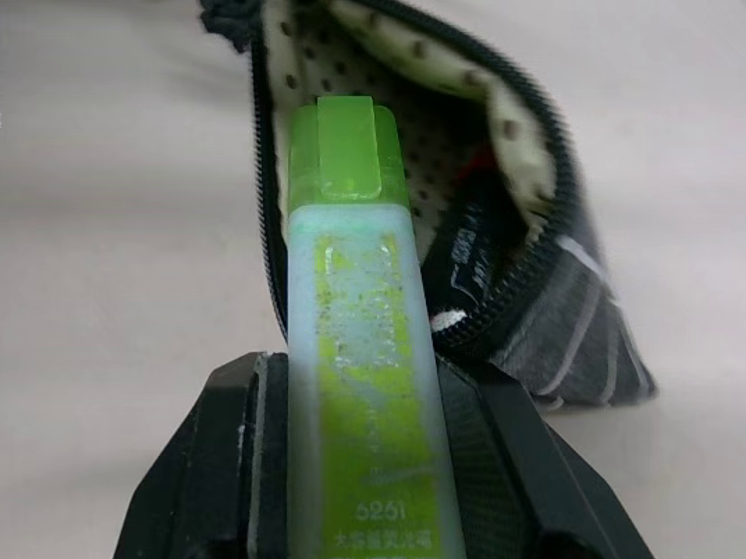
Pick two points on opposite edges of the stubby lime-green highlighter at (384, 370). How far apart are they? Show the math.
True span ≈ 2.2 cm
Opposite edges: (289, 371), (436, 370)
Apparent span = sqrt((436 - 289)^2 + (371 - 370)^2) = 147 px
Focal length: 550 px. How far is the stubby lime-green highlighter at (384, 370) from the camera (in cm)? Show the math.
Distance = focal length * true span / apparent span = 550 * 2.2 / 147 = 8.2 cm
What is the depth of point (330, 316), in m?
0.087
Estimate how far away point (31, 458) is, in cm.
17.4
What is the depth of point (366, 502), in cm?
7.2
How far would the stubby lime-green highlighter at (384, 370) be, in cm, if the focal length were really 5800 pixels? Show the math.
Distance = focal length * true span / apparent span = 5800 * 2.2 / 147 = 86.8 cm
